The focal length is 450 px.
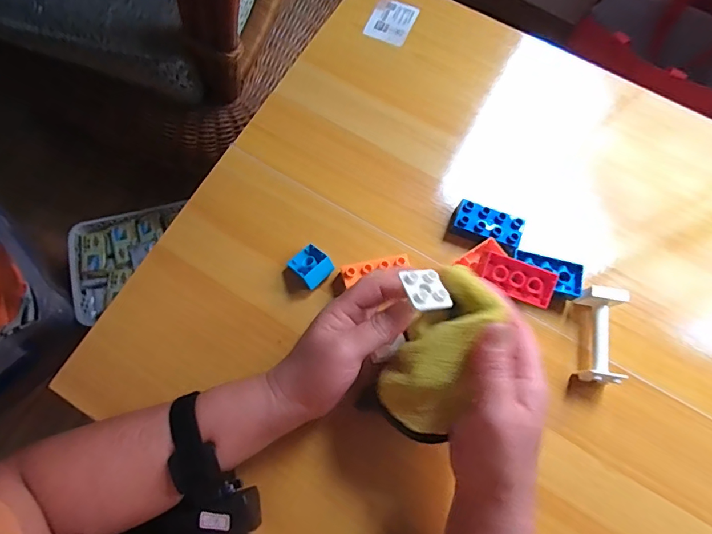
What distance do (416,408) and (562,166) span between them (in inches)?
61.73

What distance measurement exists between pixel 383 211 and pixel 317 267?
9.7cm

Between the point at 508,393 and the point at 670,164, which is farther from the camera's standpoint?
the point at 670,164

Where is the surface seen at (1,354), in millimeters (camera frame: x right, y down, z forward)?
(-525, 130, 617)

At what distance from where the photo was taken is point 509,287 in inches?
16.21

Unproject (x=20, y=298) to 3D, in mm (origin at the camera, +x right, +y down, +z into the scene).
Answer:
(-502, 47, 625)

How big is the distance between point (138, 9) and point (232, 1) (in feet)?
0.533

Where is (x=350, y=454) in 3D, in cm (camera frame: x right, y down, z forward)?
(-0.6, 16.5, 39.5)

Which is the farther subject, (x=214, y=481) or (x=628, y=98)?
(x=628, y=98)

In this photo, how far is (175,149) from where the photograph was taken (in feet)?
2.278

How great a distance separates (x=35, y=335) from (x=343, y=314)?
57.0 centimetres

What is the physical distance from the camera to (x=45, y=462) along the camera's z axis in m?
0.310

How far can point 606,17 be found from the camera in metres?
0.867

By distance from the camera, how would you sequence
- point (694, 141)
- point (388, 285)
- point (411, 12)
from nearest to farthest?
point (388, 285) → point (411, 12) → point (694, 141)

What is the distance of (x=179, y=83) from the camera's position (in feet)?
2.026

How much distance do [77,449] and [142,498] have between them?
6.1 cm

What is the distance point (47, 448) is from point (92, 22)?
554 millimetres

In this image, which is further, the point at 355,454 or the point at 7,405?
the point at 7,405

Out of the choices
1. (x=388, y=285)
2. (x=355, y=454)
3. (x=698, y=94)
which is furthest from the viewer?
(x=698, y=94)

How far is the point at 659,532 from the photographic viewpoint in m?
0.400

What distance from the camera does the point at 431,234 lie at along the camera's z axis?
45.9cm

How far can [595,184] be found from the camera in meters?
1.603

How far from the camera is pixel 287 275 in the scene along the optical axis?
17.20 inches
